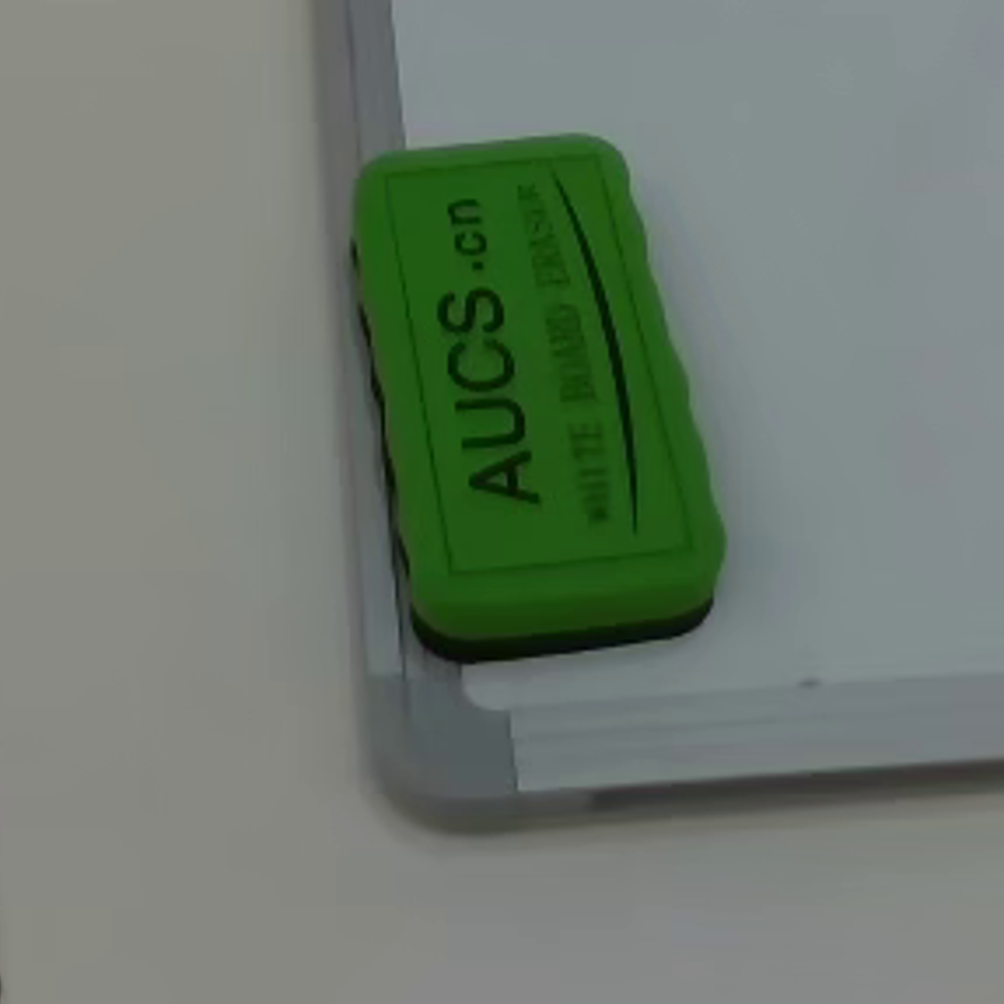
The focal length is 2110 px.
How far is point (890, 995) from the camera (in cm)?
35.0
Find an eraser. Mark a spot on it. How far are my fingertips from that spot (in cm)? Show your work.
Where the fingertips would meet: at (525, 818), depth ≈ 12.4 cm
Eraser: at (533, 386), depth ≈ 39.7 cm
Forward = object depth − fingertip depth = 39.7 − 12.4 = 27.3 cm
Right of the fingertips ≈ 0.9 cm
Down from the fingertips ≈ -1.4 cm
Total distance = √(forward² + right² + down²) = √(27.3² + 0.9² + (-1.4)²) = 27.4 cm
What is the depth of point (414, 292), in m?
0.41
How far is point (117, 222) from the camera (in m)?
0.45
